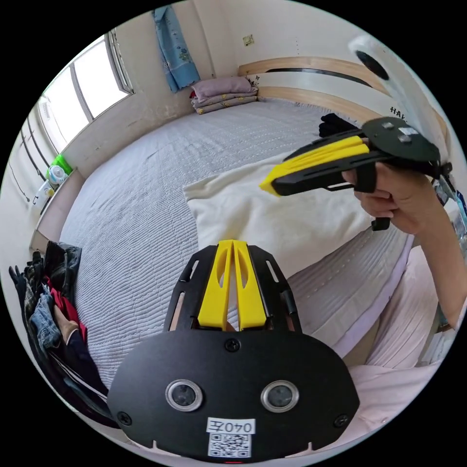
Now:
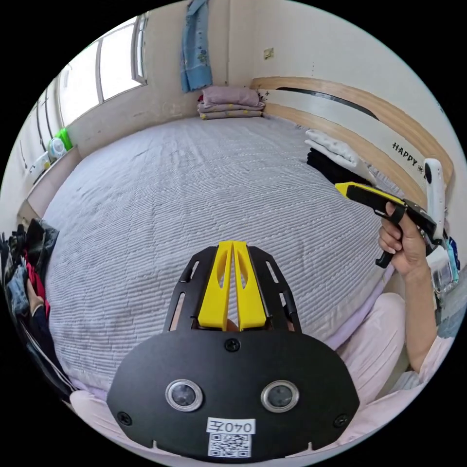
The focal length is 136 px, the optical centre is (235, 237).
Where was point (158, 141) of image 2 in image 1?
[165, 141]
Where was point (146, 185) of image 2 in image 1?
[173, 178]
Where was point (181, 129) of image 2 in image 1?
[183, 127]
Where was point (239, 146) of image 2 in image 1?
[251, 130]
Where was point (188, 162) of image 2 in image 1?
[207, 151]
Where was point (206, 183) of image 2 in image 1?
[238, 165]
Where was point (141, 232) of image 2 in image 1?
[188, 219]
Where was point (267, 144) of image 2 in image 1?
[276, 124]
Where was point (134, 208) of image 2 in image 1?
[169, 201]
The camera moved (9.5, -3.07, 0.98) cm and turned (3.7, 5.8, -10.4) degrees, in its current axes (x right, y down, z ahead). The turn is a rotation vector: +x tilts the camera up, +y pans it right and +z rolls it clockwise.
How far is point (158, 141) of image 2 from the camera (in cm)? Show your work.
In image 1: (165, 141)
Lens distortion: too large to triangulate
Estimated depth ≈ 69.5 cm
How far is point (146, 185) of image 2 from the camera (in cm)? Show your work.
In image 1: (173, 178)
Lens distortion: too large to triangulate
Estimated depth ≈ 40.2 cm
